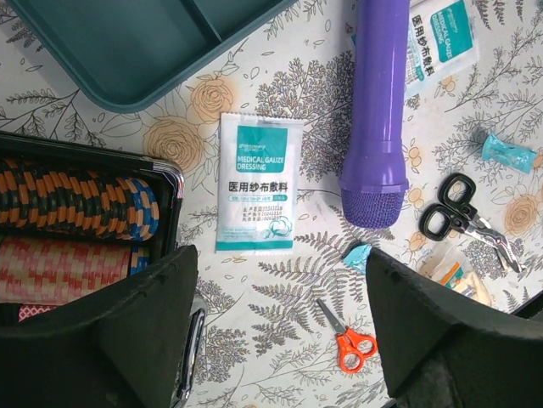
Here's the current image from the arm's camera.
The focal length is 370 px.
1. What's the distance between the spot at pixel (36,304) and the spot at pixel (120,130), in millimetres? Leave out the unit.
113
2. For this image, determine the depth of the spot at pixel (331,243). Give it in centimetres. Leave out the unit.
29.9
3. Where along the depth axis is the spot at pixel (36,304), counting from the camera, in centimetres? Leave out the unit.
21.0
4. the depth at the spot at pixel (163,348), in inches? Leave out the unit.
4.2
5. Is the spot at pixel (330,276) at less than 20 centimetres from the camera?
no
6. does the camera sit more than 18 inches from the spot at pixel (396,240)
no
